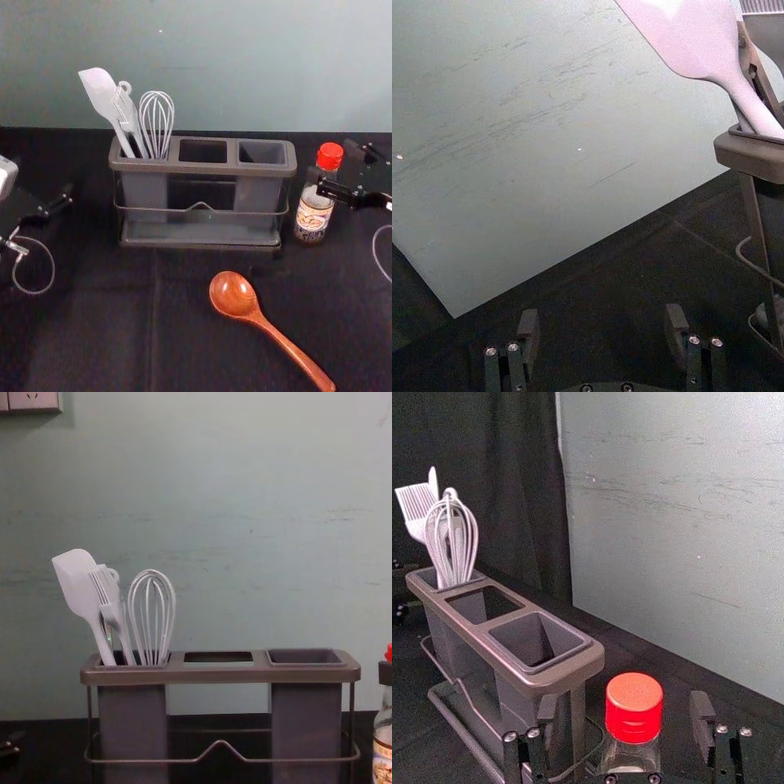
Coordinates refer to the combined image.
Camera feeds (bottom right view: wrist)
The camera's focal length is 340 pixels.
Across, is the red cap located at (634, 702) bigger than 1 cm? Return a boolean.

true

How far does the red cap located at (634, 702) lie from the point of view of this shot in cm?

16.4 cm

